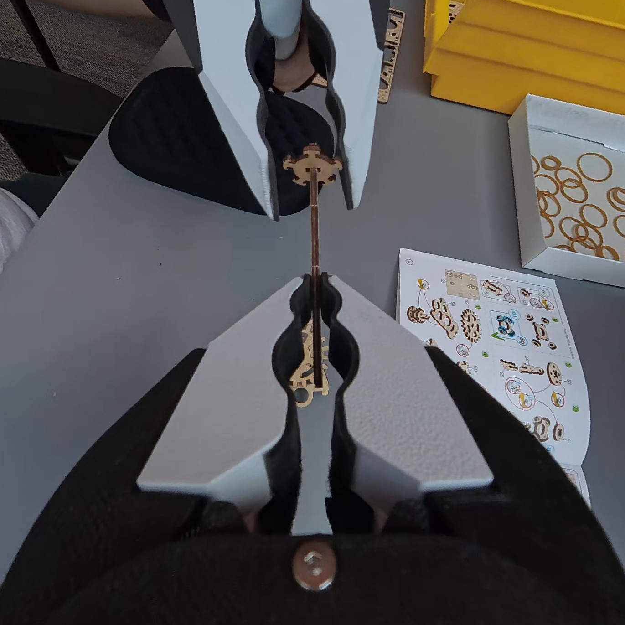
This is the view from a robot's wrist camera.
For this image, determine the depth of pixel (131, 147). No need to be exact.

around 30 centimetres

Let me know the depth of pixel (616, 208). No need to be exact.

around 36 centimetres

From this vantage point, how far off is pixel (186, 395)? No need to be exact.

around 8 centimetres

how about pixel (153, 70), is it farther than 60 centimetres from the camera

no

